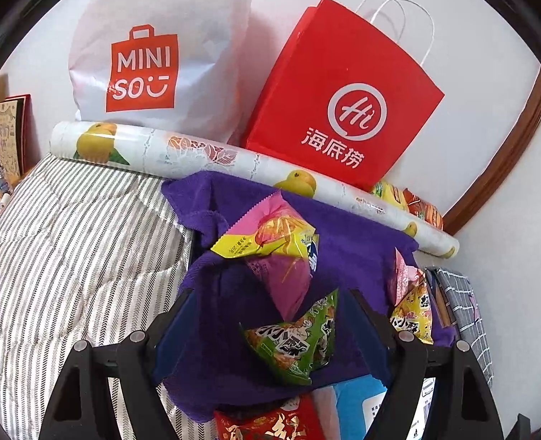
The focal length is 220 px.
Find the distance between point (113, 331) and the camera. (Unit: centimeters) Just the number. 12
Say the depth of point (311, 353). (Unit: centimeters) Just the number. 12
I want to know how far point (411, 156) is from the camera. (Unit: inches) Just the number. 17
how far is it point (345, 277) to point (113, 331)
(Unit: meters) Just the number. 0.25
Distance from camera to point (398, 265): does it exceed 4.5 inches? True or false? true
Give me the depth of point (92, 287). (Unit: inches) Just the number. 5
